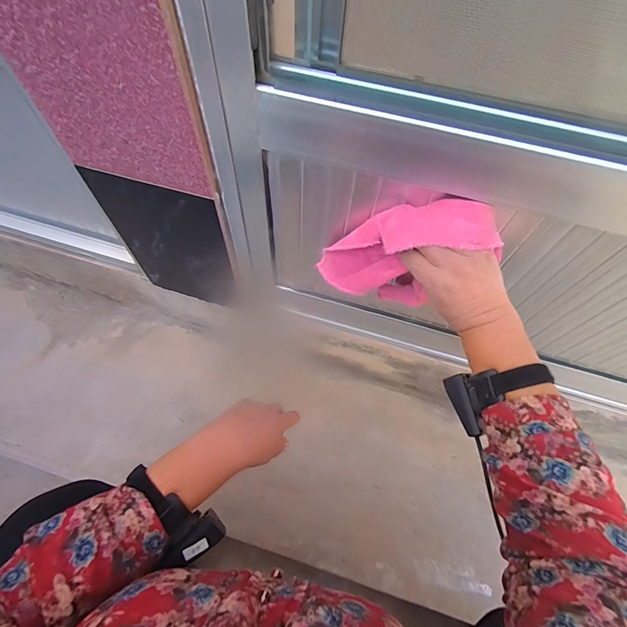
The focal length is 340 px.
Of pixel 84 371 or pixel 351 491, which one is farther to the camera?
pixel 84 371

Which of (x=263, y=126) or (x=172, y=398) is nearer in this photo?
(x=263, y=126)

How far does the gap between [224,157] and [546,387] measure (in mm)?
415

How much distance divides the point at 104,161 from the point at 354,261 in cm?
34.2

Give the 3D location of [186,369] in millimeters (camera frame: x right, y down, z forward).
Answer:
(-293, 129, 790)

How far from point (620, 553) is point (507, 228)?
29.3 cm

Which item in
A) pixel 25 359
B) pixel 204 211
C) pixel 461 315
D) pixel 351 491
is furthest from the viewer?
pixel 25 359

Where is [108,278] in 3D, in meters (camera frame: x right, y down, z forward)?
(-0.461, -0.079, 0.769)

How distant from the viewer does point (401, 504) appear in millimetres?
679

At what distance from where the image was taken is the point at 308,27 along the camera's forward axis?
31.5 cm

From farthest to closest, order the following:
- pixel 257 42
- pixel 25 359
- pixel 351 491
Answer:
pixel 25 359, pixel 351 491, pixel 257 42

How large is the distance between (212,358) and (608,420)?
0.821 meters

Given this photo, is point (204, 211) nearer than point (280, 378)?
Yes

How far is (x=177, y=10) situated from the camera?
27.7 cm

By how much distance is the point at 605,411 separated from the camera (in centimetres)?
63.6

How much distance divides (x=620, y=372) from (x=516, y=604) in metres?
0.462

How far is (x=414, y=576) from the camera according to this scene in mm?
629

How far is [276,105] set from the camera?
32.4 cm

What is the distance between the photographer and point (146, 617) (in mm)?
249

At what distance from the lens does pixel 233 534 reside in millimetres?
620

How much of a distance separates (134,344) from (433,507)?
0.734 metres

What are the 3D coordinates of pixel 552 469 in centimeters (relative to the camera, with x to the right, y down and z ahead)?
(19.7, 12.8, 28.2)

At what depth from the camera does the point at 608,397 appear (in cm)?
60.5
